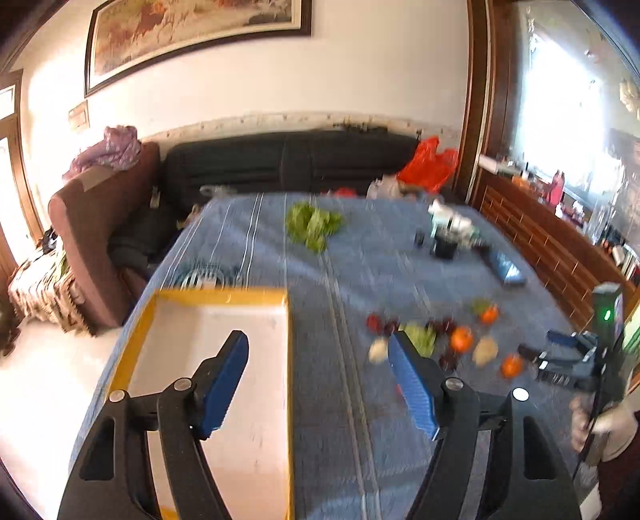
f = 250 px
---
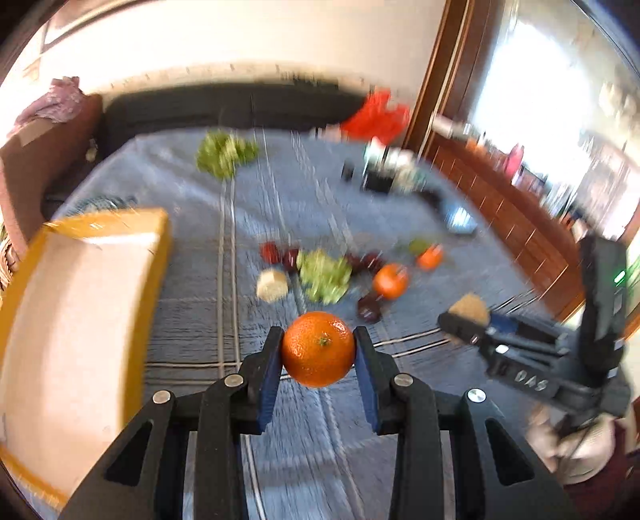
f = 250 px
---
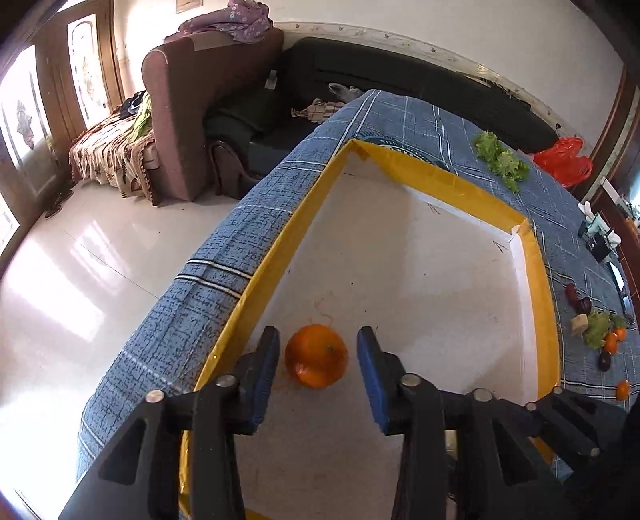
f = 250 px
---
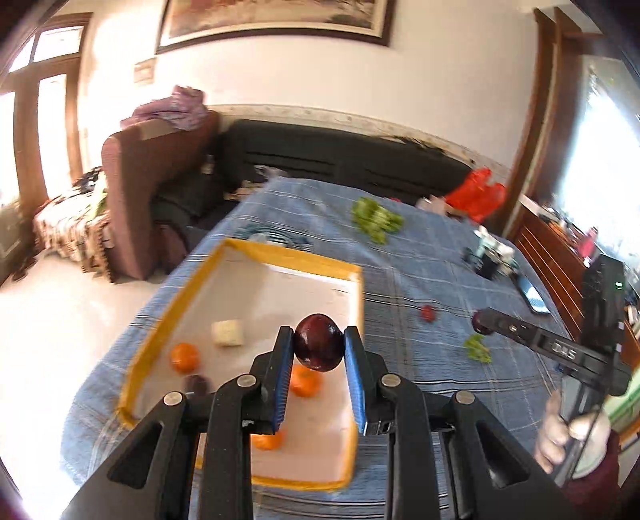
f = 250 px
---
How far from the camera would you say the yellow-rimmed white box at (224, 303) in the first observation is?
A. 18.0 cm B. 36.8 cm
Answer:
B. 36.8 cm
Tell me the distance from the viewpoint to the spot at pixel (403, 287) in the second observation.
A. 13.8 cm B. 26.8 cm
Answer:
B. 26.8 cm
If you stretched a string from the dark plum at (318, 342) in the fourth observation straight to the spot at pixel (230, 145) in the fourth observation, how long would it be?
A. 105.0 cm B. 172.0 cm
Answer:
B. 172.0 cm
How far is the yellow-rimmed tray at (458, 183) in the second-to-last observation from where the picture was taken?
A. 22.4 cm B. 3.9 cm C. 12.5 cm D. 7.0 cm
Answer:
A. 22.4 cm
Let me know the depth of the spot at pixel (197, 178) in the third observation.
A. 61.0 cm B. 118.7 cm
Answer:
B. 118.7 cm
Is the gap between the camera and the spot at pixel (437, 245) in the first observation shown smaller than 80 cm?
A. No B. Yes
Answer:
B. Yes
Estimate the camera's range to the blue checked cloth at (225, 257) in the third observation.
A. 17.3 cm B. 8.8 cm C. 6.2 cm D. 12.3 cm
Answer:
A. 17.3 cm
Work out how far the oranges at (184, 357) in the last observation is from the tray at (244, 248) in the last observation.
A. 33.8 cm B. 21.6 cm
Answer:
B. 21.6 cm
